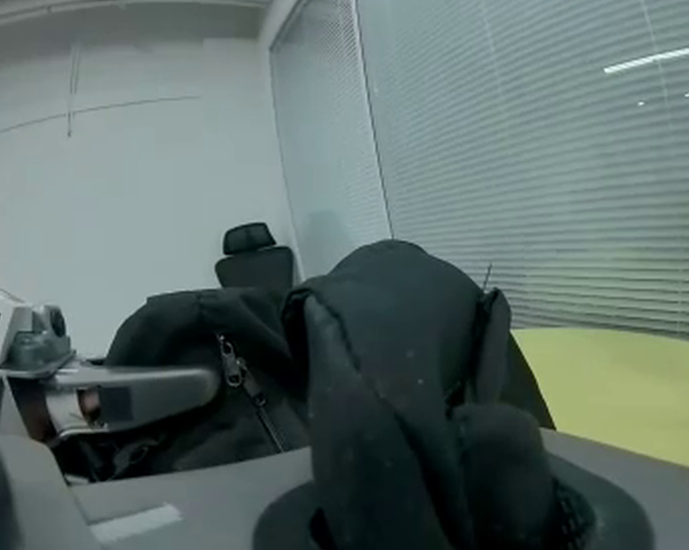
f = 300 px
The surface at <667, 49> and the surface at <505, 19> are 40 cm apart.
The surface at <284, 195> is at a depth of 214 cm.
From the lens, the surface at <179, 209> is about 202 cm away.
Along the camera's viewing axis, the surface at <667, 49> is 25 cm out.
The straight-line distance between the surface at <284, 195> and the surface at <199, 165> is 60 cm.
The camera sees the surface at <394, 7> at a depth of 84 cm.
